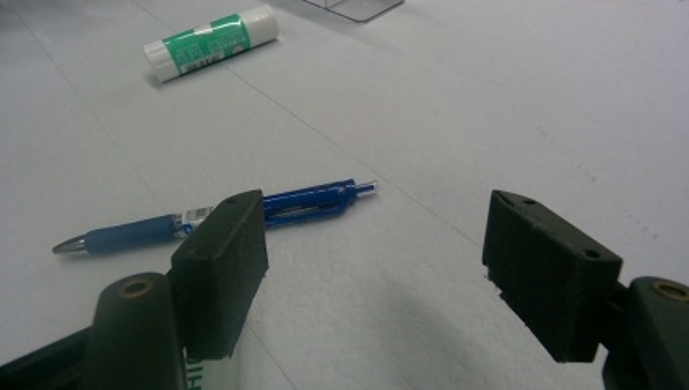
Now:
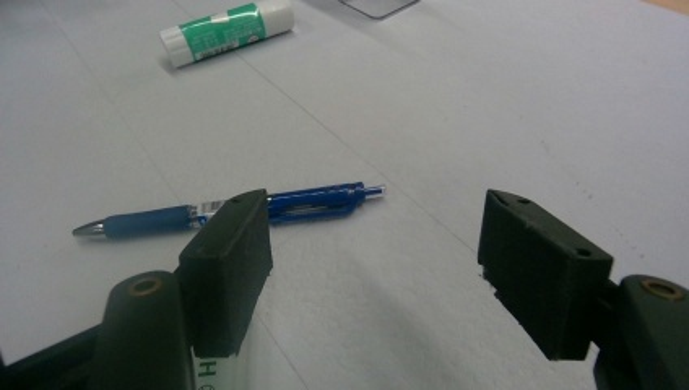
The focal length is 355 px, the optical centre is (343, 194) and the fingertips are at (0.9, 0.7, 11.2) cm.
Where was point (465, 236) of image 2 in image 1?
[464, 227]
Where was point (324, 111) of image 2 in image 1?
[312, 113]
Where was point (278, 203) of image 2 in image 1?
[269, 205]
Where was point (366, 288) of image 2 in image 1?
[363, 288]
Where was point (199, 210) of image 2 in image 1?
[184, 219]
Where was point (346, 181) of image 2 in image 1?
[337, 179]
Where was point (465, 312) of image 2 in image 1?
[470, 308]
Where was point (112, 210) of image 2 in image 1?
[96, 224]
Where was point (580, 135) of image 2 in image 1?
[578, 119]
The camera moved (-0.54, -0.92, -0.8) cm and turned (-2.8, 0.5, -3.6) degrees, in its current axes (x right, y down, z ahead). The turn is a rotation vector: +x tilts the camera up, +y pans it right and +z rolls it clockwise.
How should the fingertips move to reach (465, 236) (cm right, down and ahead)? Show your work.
Match in image 1: (464, 227)
Lens distortion: small
Corrected for the turn = (464, 227) rotated by (2.8, -0.5, 3.6) degrees = (458, 217)
Disparity in y = 217 - 236 = -19 px
Pixels from centre = 217 - 194 = 23 px
Depth = (focal length * move down - pixels from centre * move ahead) / disparity = (355 * (-0.92) - 23 * (-0.8)) / (-19) = (-326.6 - (-18.4)) / (-19) = -308.2 / (-19) = 16.2 cm
Right of the camera = (x - centre x) * depth / focal length = (465 - 343) * 16.2 / 355 = 5.6 cm
Down from the camera = (y - centre y) * depth / focal length = (236 - 194) * 16.2 / 355 = 1.9 cm
Offset = (right, down, depth) - fingertips = (5.6, 1.9, 16.2) - (0.9, 0.7, 11.2) = (4.7, 1.2, 5.0) cm
Between the fingers? no
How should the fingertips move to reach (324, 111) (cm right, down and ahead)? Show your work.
Match in image 1: (312, 113)
Lens distortion: small
Corrected for the turn = (312, 113) rotated by (2.8, -0.5, 3.6) degrees = (314, 93)
Disparity in y = 93 - 111 = -18 px
Pixels from centre = 93 - 194 = -101 px
Depth = (focal length * move down - pixels from centre * move ahead) / disparity = (355 * (-0.92) - (-101) * (-0.8)) / (-18) = (-326.6 - 80.8) / (-18) = -407.4 / (-18) = 22.6 cm
Right of the camera = (x - centre x) * depth / focal length = (324 - 343) * 22.6 / 355 = -1.2 cm
Down from the camera = (y - centre y) * depth / focal length = (111 - 194) * 22.6 / 355 = -5.3 cm
Offset = (right, down, depth) - fingertips = (-1.2, -5.3, 22.6) - (0.9, 0.7, 11.2) = (-2.1, -6.0, 11.4) cm
Between the fingers? no
